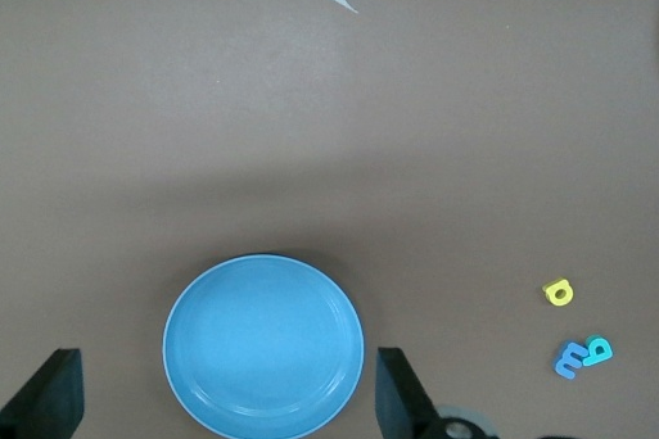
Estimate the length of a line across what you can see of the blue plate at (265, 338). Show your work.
Actual span ~ 19.8 cm
Opposite edges: (163, 349), (362, 349)
Span in pixels = 362 - 163 = 199 px
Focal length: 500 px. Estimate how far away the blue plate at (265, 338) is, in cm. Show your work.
Depth = focal length * actual span / span in pixels = 500 * 19.8 / 199 = 49.7 cm
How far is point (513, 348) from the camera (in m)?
0.51
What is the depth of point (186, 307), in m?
0.50
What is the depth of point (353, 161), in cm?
49.5
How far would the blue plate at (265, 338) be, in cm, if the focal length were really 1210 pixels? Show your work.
Depth = focal length * actual span / span in pixels = 1210 * 19.8 / 199 = 120.4 cm
